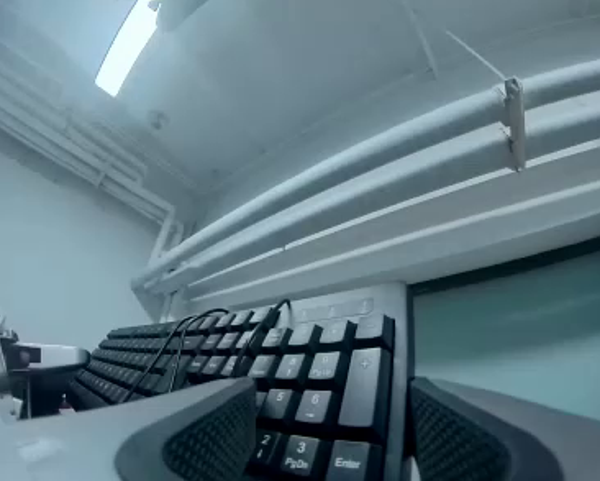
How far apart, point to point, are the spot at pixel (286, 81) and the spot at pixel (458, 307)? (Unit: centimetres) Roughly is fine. about 193 cm
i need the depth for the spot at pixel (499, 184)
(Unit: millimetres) about 838 mm
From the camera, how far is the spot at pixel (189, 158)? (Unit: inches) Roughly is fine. about 94 in
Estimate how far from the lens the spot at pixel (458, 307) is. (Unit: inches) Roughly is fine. about 44 in
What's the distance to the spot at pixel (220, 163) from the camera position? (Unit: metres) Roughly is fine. about 2.45 m
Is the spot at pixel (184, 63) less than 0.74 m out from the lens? no
